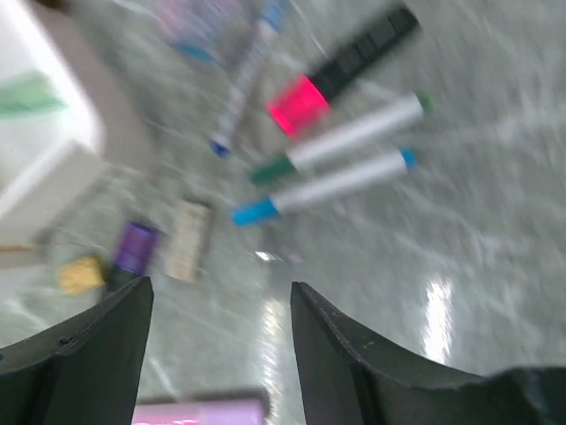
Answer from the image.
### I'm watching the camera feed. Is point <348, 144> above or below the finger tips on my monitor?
Above

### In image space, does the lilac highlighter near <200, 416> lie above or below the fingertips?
Below

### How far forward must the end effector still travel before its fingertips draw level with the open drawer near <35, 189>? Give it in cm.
10.3

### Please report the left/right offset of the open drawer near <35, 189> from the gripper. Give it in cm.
left: 12.3

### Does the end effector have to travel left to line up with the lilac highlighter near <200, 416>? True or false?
True

